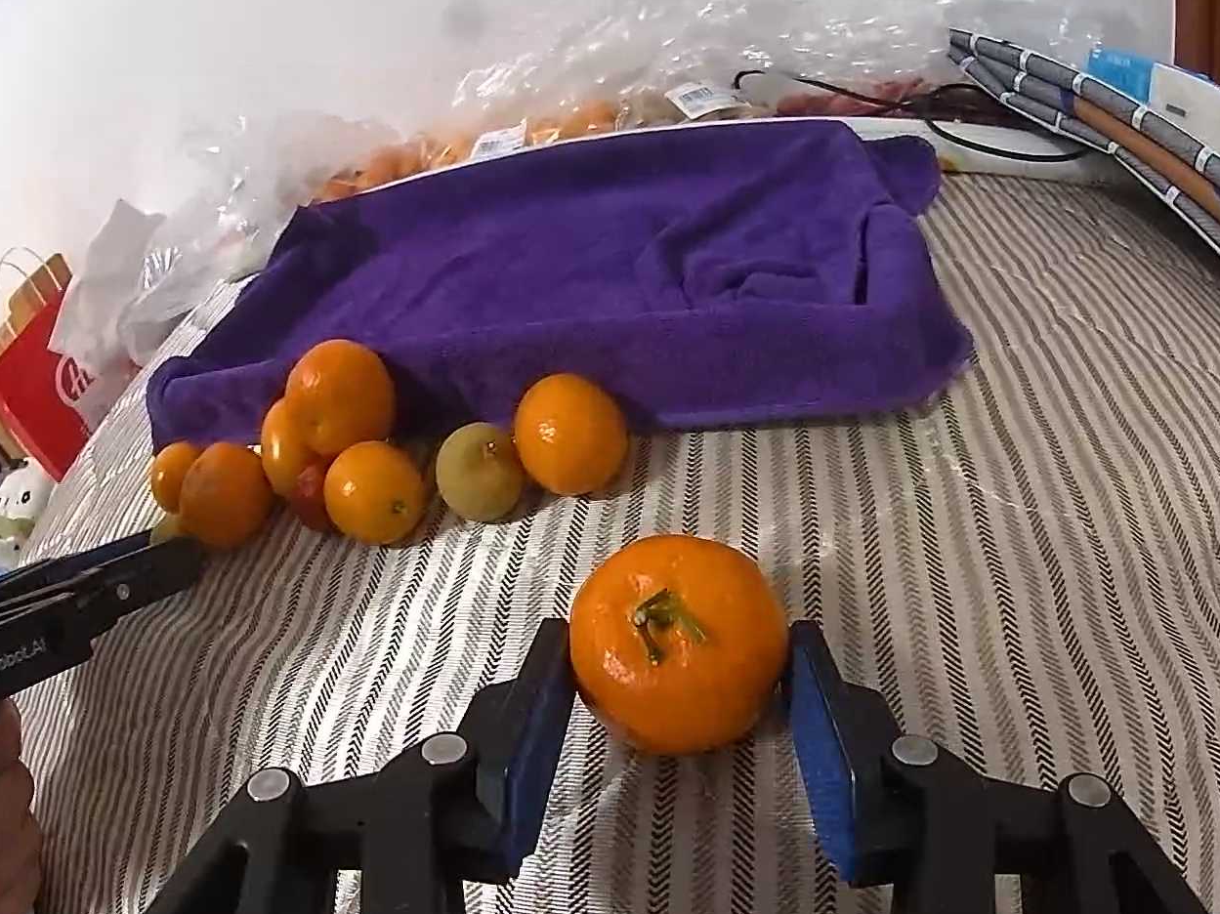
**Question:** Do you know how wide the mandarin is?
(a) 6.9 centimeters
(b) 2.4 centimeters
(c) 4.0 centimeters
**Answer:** (c) 4.0 centimeters

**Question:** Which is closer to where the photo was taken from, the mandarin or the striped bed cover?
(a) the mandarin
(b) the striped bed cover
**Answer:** (a) the mandarin

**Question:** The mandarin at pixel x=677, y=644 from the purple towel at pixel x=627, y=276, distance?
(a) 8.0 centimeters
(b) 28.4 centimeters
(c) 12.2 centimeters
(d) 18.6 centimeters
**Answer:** (d) 18.6 centimeters

